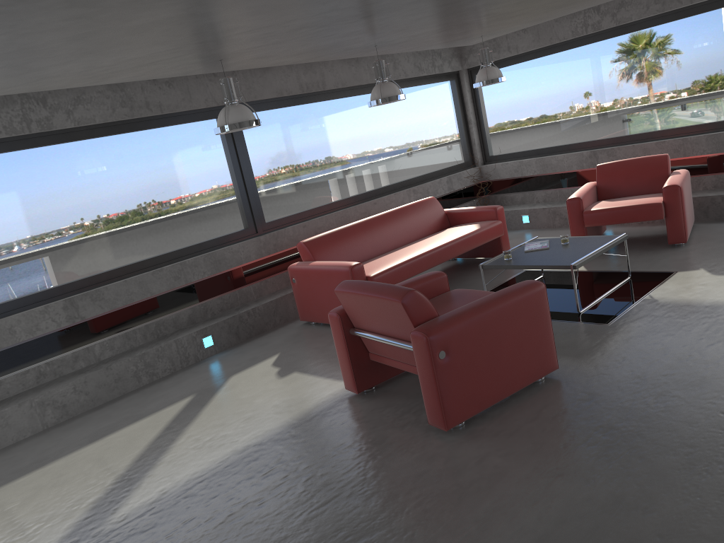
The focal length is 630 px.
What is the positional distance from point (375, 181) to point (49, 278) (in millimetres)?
4338

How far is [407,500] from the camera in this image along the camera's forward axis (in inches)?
125

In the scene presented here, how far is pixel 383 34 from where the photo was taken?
5.61 meters

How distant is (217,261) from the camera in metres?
6.79

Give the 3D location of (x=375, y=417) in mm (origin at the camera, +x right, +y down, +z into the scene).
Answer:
(92, 976, 4192)

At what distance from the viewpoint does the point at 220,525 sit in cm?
333

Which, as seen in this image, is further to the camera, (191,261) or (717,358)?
(191,261)

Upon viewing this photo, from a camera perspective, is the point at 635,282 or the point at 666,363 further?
the point at 635,282

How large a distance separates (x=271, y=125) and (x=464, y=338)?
459 centimetres

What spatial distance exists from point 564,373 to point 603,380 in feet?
0.93

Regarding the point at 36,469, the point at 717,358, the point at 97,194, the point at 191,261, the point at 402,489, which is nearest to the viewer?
the point at 402,489

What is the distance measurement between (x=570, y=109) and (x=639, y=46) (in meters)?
1.19

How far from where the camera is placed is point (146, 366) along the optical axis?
234 inches

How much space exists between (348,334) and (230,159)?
3370 millimetres

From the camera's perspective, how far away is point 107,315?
6.00m

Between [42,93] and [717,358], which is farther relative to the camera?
[42,93]

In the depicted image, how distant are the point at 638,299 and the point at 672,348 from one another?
1.13 metres

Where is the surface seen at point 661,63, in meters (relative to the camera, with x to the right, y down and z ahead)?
(3.71, -2.57, 7.76)

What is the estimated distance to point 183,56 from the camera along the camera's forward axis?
14.9 ft

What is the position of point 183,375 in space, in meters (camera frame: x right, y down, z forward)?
(-1.70, 0.99, 5.95)

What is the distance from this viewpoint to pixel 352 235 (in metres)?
7.02

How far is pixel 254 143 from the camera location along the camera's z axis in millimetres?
7271

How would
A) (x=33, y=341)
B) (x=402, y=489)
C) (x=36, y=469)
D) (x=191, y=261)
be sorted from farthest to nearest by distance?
(x=191, y=261), (x=33, y=341), (x=36, y=469), (x=402, y=489)
